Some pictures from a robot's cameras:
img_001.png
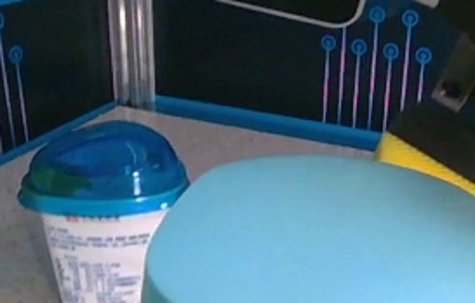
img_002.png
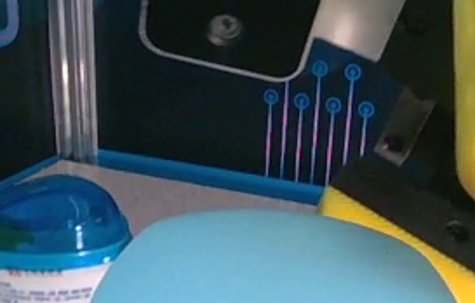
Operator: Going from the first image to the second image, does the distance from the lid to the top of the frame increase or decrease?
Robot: increase
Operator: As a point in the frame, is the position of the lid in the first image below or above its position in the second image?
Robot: above
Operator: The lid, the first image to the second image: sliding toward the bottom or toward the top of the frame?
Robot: toward the bottom
